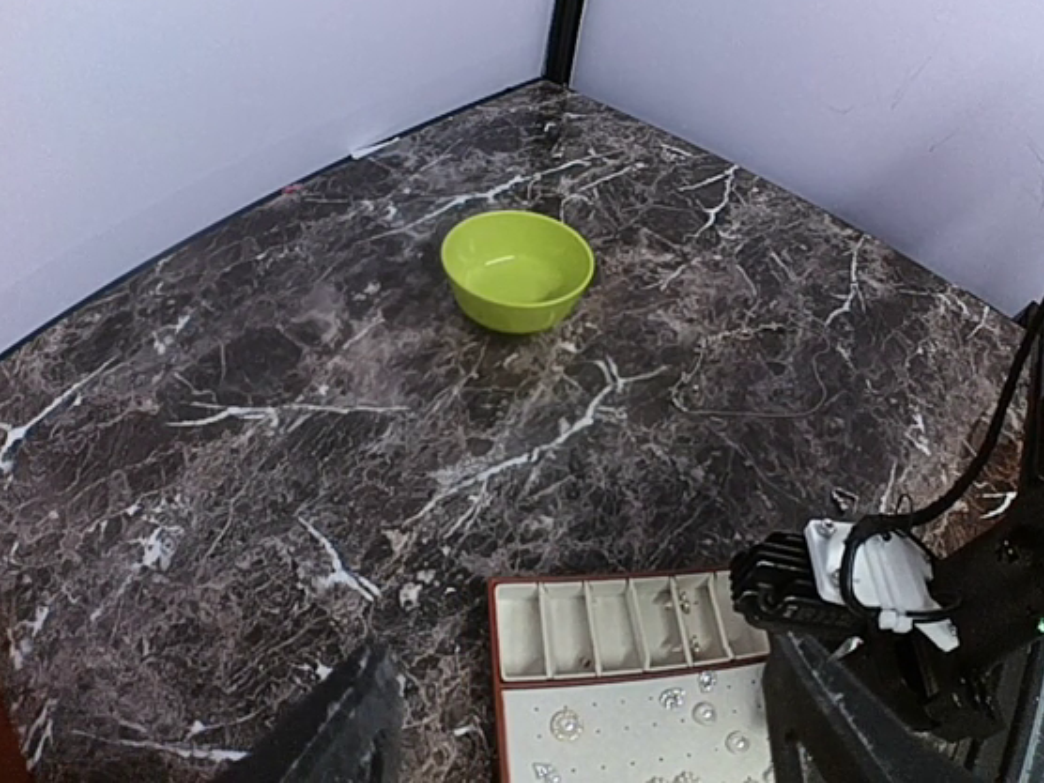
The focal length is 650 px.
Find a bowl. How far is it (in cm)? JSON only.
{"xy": [517, 265], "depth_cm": 52.0}
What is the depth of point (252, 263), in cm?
50.0
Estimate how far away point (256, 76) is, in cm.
51.2
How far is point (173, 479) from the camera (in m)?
0.351
